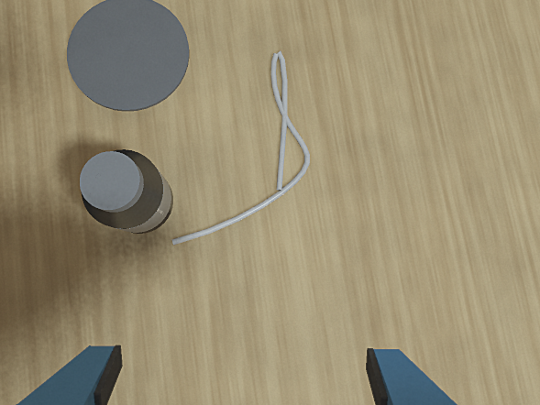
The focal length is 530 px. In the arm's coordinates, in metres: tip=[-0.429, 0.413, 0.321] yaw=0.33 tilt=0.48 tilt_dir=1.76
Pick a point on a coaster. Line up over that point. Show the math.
Coaster: pixel (127, 53)
Where the gripper would land: (234, 296)
Offset right in the picture ≈ -0.079 m
Offset up in the picture ≈ 0.169 m
Picture right, in the arm's axes = (cos(yaw), sin(yaw)) = (cos(0.33), sin(0.33)) = (0.946, 0.324)
Picture up, in the arm's axes = (-sin(yaw), cos(yaw)) = (-0.324, 0.946)
Move = offset right × picture right + offset up × picture up = -0.079 × (0.946, 0.324) + 0.169 × (-0.324, 0.946) = (-0.129, 0.134) m
Goal = tip + move = (-0.429, 0.413) + (-0.129, 0.134) = (-0.558, 0.547) m
Length of the move = √((-0.129)² + 0.134²) = 0.186 m
Lined up already (within 0.02 m)? 0.186 ≥ 0.02, so no
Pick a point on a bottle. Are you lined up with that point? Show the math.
Bottle: pixel (126, 191)
Where the gripper would land: (234, 296)
Offset right in the picture ≈ -0.056 m
Offset up in the picture ≈ 0.058 m
Picture right, in the arm's axes = (cos(yaw), sin(yaw)) = (cos(0.33), sin(0.33)) = (0.946, 0.324)
Picture up, in the arm's axes = (-sin(yaw), cos(yaw)) = (-0.324, 0.946)
Move = offset right × picture right + offset up × picture up = -0.056 × (0.946, 0.324) + 0.058 × (-0.324, 0.946) = (-0.072, 0.037) m
Goal = tip + move = (-0.429, 0.413) + (-0.072, 0.037) = (-0.501, 0.450) m
Length of the move = √((-0.072)² + 0.037²) = 0.081 m
Lined up (within 0.02 m)? 0.081 ≥ 0.02, so no
